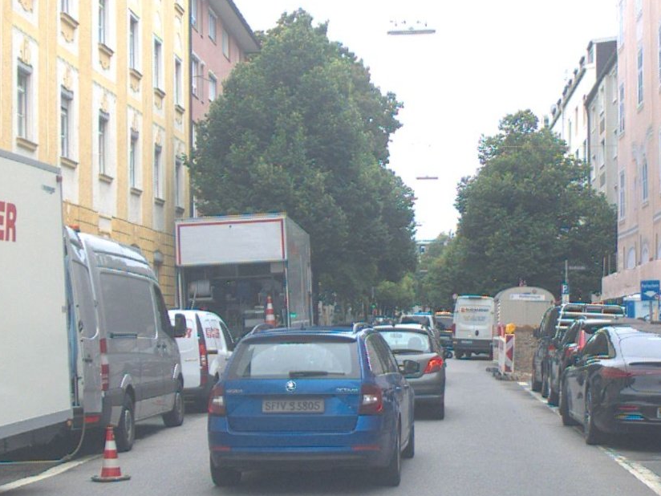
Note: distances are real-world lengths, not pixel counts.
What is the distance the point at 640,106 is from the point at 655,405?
114 ft

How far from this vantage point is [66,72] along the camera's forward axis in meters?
36.5

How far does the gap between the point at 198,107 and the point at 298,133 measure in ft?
34.4

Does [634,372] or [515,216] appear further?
[515,216]

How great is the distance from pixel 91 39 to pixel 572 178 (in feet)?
107

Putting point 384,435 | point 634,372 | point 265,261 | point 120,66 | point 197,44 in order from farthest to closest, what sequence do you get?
1. point 197,44
2. point 120,66
3. point 265,261
4. point 634,372
5. point 384,435

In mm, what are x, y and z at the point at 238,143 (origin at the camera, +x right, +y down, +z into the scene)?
(-3373, -3640, 47969)

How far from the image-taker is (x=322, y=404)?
11.0 m

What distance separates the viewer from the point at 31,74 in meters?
33.7

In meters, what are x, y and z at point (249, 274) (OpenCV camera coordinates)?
(-1.98, 0.63, 31.52)

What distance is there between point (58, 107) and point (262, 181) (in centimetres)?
1149

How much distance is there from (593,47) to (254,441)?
71.9 m

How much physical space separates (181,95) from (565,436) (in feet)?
122

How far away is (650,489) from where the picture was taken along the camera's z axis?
38.8 ft

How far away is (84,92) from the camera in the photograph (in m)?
38.3

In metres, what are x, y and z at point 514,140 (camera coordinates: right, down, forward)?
(9.33, -5.17, 65.58)

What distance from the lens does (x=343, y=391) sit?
11.0 m

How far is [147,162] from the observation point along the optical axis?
151ft

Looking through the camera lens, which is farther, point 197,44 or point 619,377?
point 197,44

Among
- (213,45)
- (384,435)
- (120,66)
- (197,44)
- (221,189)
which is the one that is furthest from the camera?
(213,45)

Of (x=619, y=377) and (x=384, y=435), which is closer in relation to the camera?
(x=384, y=435)

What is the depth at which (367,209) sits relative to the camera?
1964 inches

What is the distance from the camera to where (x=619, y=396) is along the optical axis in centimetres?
1576
